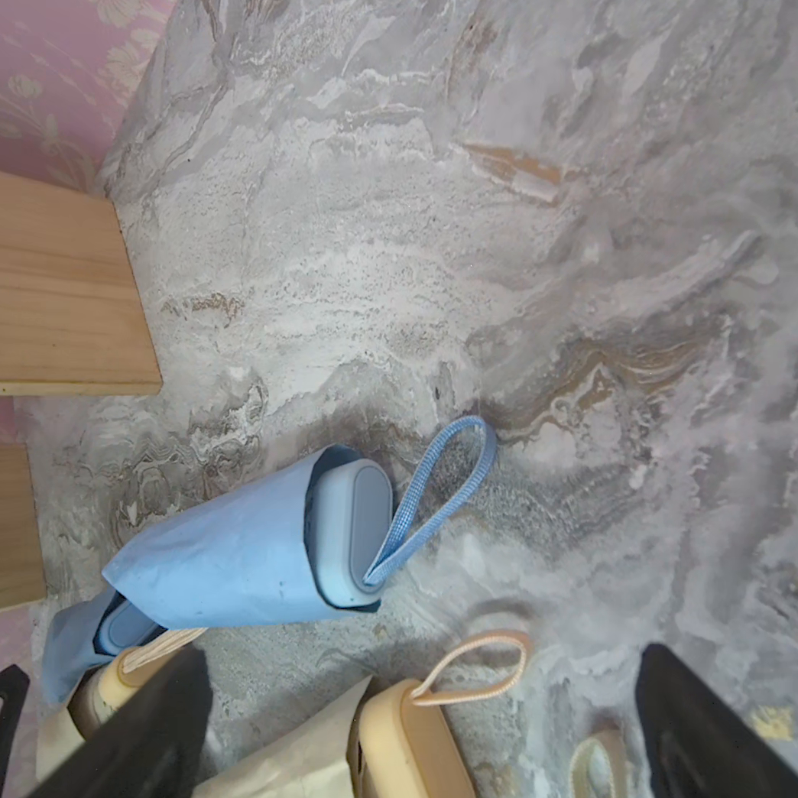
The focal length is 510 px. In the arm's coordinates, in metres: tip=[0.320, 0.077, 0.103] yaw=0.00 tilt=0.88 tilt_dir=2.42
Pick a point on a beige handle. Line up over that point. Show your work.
Beige handle: at (501, 636)
Going straight down, the gripper lands at: (614, 571)
Error right in the picture ≈ -0.037 m
Error up in the picture ≈ -0.026 m
Picture right, in the arm's axes = (cos(yaw), sin(yaw)) = (cos(0.00), sin(0.00)) = (1.000, 0.000)
Picture up, in the arm's axes = (-sin(yaw), cos(yaw)) = (0.000, 1.000)
Move = error right × picture right + error up × picture up = -0.037 × (1.000, 0.000) + (-0.026) × (0.000, 1.000) = (-0.037, -0.026) m
New position = tip + move = (0.320, 0.077) + (-0.037, -0.026) = (0.283, 0.051) m
Length of the move = √((-0.037)² + (-0.026)²) = 0.045 m
Lined up before moving (within 0.02 m)? 0.045 ≥ 0.02, so no
